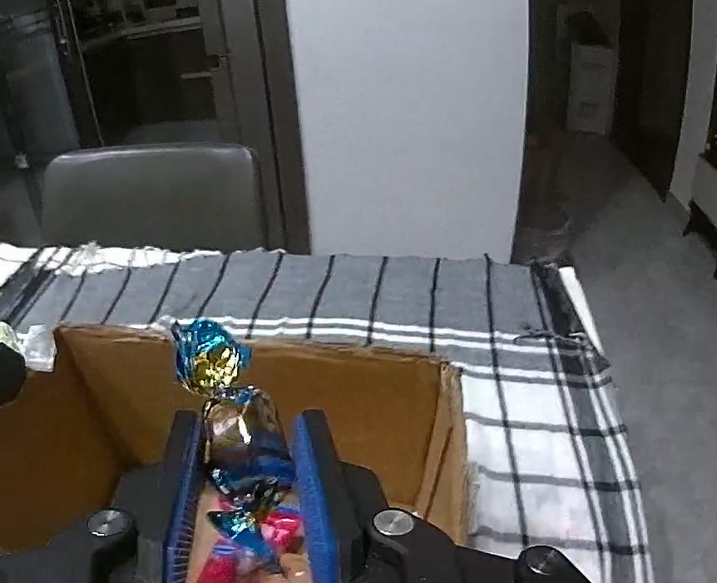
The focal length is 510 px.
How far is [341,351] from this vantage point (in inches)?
10.11

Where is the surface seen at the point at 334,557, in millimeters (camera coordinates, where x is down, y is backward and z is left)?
(42, -74, 2)

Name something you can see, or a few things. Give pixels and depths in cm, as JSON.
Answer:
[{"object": "foil candy", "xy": [241, 422], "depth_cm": 11.1}]

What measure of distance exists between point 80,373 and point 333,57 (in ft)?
3.614

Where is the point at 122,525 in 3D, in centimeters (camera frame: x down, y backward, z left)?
(3.8, -7.0, 3.6)

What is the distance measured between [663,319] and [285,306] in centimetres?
161.8

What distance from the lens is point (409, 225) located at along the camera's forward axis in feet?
4.764

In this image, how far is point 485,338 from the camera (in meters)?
0.491

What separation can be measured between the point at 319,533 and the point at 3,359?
0.335 ft

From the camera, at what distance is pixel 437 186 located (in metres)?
1.373

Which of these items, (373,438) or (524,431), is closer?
(373,438)

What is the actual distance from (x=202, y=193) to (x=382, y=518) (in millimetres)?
629

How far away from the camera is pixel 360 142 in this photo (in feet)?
4.315

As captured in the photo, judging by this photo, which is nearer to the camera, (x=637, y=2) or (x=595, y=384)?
(x=595, y=384)

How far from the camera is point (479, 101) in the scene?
1216 mm

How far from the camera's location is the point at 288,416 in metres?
0.289

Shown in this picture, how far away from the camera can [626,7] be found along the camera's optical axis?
2.495m

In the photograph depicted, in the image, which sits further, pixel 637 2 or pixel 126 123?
pixel 126 123
